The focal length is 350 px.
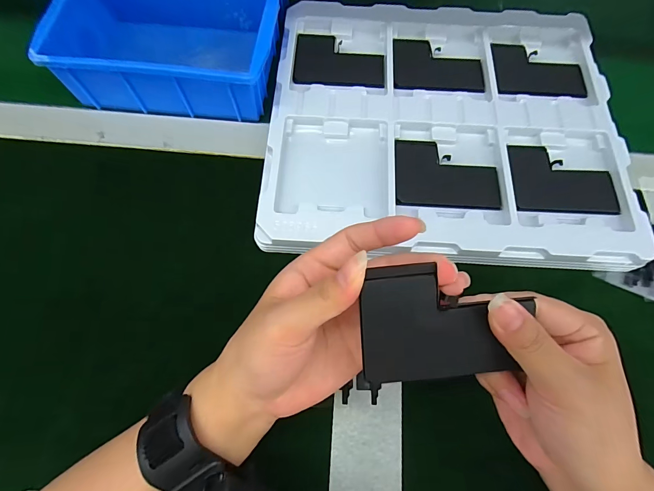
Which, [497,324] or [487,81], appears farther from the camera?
[487,81]

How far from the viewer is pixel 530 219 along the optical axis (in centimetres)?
29.2

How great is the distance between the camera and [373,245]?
18.7cm

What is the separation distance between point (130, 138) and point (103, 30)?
0.451 ft

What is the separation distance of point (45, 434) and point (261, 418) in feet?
0.599

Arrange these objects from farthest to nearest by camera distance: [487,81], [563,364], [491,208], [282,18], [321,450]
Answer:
[282,18] → [487,81] → [491,208] → [321,450] → [563,364]

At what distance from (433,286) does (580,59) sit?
13.92 inches

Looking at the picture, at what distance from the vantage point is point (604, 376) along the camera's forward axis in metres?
0.173

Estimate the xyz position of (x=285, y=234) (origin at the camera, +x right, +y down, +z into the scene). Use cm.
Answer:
(-3.4, -0.9, 28.4)

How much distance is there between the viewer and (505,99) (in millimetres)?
338

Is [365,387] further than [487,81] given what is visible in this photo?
No

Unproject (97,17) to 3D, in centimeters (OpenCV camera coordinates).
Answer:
(-24.7, -24.6, 37.6)

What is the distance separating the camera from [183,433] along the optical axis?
0.189m

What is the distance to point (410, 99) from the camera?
0.336 metres

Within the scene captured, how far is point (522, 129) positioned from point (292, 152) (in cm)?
21.4

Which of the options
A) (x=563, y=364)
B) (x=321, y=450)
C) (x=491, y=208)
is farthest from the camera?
(x=491, y=208)

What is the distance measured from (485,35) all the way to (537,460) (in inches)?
15.27

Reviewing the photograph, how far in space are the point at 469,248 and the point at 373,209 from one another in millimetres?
83

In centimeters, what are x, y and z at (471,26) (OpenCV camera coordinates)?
(15.6, -23.5, 37.4)

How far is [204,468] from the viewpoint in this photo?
0.191m

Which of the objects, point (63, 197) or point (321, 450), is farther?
point (63, 197)

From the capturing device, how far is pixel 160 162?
34.7 cm

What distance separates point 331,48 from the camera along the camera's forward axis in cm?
37.2
